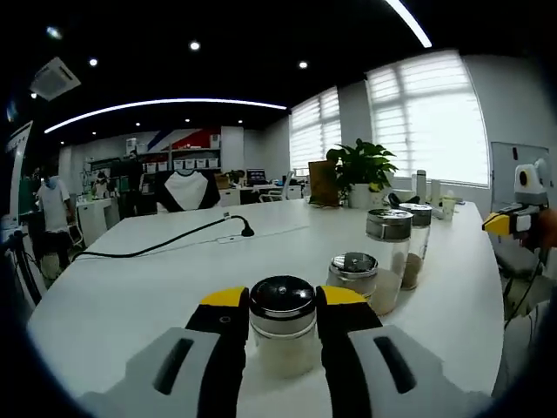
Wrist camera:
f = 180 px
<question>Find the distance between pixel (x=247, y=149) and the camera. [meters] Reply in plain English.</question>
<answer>Relative to the camera, pixel (x=247, y=149) sits at a depth of 5.21 metres.</answer>
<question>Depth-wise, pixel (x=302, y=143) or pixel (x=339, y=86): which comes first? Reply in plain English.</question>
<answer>Between pixel (x=302, y=143) and pixel (x=339, y=86), the one that comes first in depth is pixel (x=339, y=86).</answer>
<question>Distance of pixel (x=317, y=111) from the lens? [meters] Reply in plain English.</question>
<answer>The distance between the lens and pixel (x=317, y=111) is 3.37 metres.</answer>
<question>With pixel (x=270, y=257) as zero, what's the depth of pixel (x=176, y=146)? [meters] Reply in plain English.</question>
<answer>Pixel (x=176, y=146) is farther from the camera than pixel (x=270, y=257) by 3.86 metres.</answer>
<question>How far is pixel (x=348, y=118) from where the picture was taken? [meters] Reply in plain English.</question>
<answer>Pixel (x=348, y=118) has a depth from the camera of 2.66 metres.</answer>
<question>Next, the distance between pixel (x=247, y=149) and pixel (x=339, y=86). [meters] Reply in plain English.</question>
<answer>Straight-line distance, pixel (x=247, y=149) to pixel (x=339, y=86): 3.34 metres.</answer>
